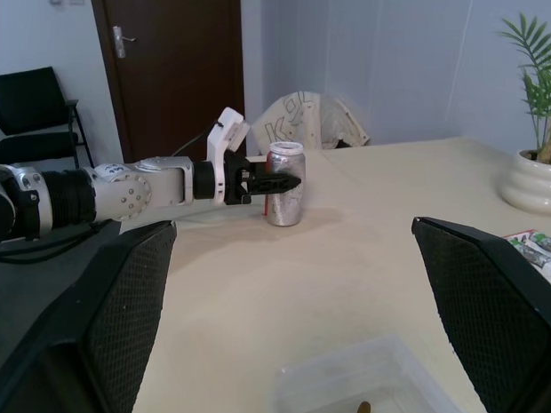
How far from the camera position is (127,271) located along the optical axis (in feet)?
0.232

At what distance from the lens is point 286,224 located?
0.495m

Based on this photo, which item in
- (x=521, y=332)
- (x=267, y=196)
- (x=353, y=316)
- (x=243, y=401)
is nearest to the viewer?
(x=521, y=332)

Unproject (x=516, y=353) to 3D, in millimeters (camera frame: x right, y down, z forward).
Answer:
(43, 27, 63)

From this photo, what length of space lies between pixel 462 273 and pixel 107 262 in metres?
0.078

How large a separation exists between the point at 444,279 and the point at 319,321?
26.7cm

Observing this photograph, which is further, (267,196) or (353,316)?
(267,196)

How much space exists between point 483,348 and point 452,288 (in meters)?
0.015

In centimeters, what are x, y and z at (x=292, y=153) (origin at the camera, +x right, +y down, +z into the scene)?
(2.3, -7.0, 45.6)

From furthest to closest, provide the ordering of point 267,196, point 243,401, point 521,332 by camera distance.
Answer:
point 267,196 → point 243,401 → point 521,332

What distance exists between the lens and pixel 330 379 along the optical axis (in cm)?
27.9

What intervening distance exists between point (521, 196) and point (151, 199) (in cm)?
55.8

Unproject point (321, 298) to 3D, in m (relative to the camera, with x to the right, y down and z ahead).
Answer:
(0.048, 0.096, 0.369)

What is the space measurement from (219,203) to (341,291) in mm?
180

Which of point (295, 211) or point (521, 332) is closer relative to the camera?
point (521, 332)

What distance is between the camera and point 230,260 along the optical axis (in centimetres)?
42.8

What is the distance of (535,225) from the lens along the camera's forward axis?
1.689 ft

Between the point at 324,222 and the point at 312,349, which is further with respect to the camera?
the point at 324,222

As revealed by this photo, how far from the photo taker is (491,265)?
0.070m

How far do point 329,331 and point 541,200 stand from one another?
0.443m

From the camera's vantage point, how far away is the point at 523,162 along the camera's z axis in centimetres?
55.4

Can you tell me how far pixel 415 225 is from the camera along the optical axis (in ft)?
0.351

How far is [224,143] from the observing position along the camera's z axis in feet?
1.351
